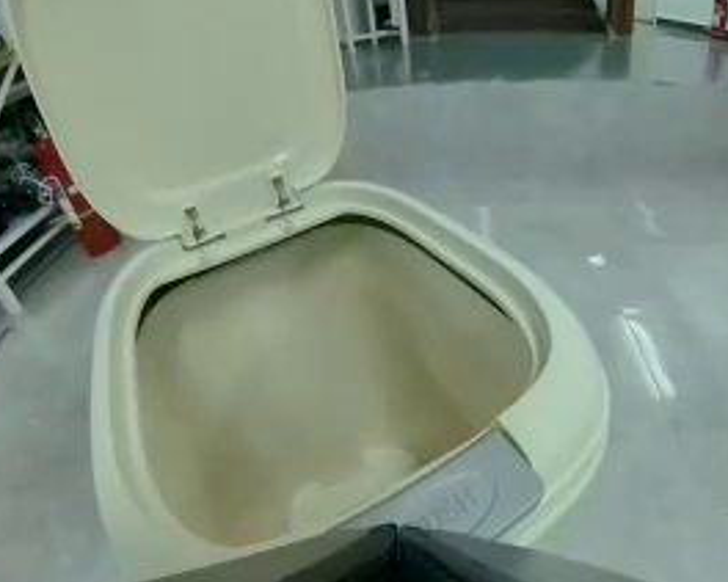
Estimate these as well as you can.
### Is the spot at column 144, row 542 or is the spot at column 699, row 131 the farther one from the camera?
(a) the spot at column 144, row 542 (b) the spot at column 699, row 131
(b)

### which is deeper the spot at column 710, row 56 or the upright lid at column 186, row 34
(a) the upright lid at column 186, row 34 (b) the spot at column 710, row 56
(b)

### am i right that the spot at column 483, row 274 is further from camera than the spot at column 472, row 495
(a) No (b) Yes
(b)

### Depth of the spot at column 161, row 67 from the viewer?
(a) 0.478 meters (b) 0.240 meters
(b)

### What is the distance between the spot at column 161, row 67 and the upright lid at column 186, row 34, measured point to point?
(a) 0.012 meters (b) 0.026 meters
(b)

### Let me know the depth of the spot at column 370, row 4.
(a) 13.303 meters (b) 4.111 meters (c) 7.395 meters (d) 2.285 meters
(d)

